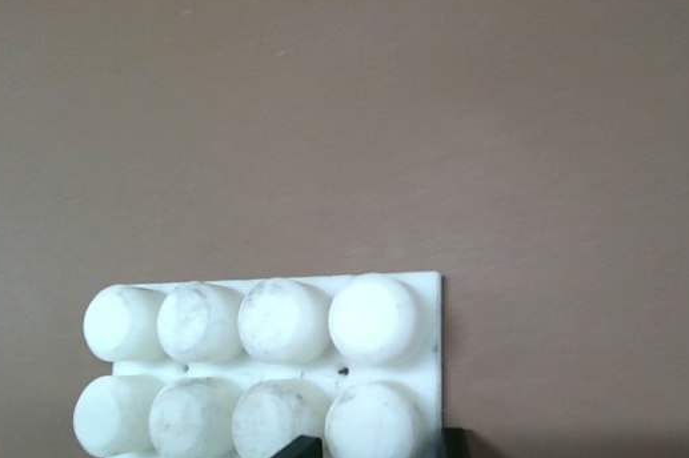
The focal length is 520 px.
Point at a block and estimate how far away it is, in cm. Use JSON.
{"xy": [229, 368], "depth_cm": 17.6}
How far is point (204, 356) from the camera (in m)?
0.17
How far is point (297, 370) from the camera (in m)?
0.17
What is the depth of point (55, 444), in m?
0.21
